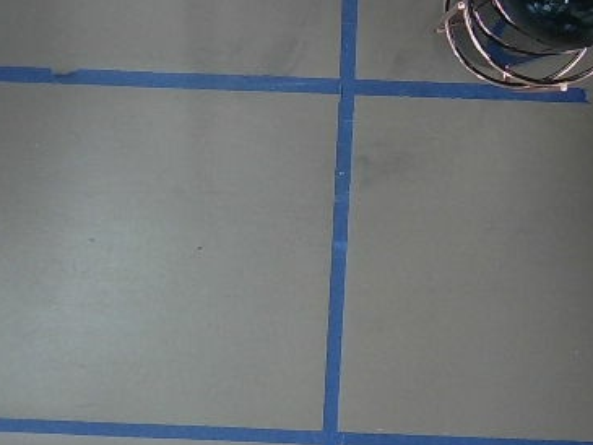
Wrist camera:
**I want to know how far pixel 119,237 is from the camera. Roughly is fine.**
0.51 metres.

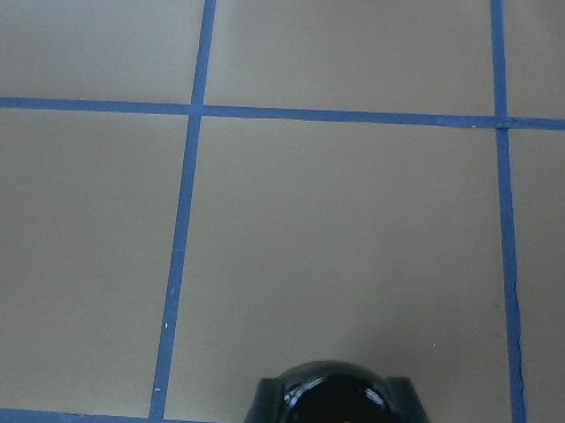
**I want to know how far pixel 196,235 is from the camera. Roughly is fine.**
0.40 metres.

